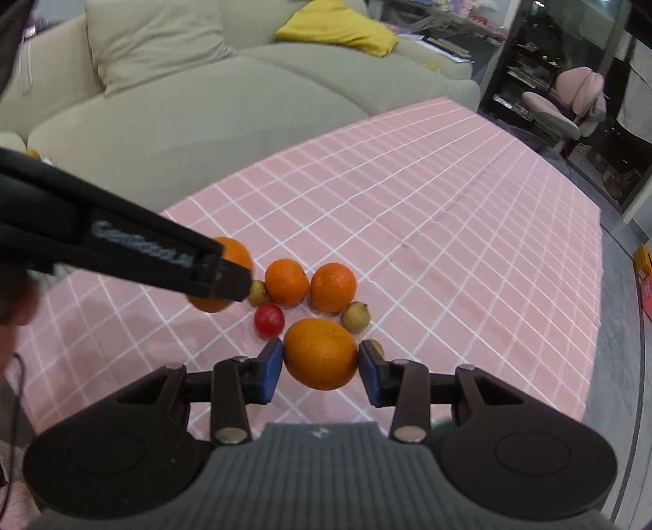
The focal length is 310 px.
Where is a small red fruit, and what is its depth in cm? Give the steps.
Position in the image: (268, 320)
Endpoints: (253, 324), (285, 317)
Size in pixels = sqrt((285 - 253)^2 + (324 - 317)^2) = 33 px
Physical size ≈ 3.0 cm
Distance = focal length * physical size / size in pixels = 310 * 3.0 / 33 = 28.2 cm
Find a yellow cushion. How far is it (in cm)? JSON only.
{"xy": [338, 27], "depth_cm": 90.3}
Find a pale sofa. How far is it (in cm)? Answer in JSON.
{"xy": [195, 94], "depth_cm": 54.6}
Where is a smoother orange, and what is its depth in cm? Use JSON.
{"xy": [320, 354], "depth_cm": 13.0}
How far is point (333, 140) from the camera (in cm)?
50.1
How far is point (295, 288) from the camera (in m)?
0.277
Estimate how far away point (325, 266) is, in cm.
29.1
